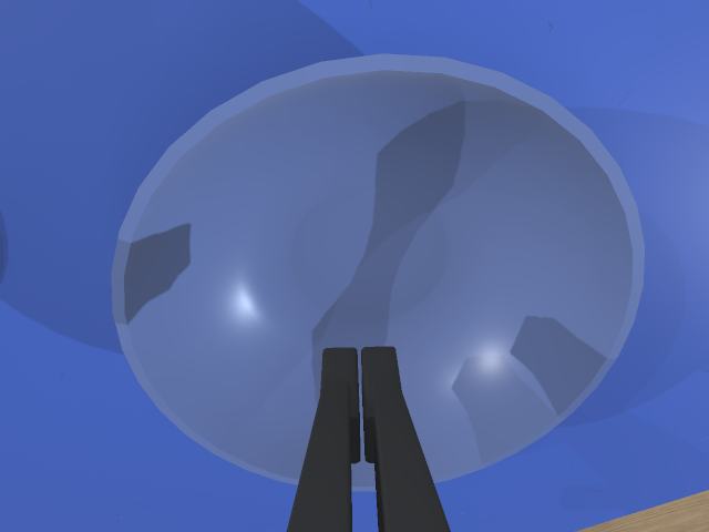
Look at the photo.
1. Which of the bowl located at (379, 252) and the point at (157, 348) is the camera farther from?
the bowl located at (379, 252)
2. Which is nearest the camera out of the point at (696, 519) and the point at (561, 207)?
the point at (561, 207)
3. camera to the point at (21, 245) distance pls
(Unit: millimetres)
158 mm
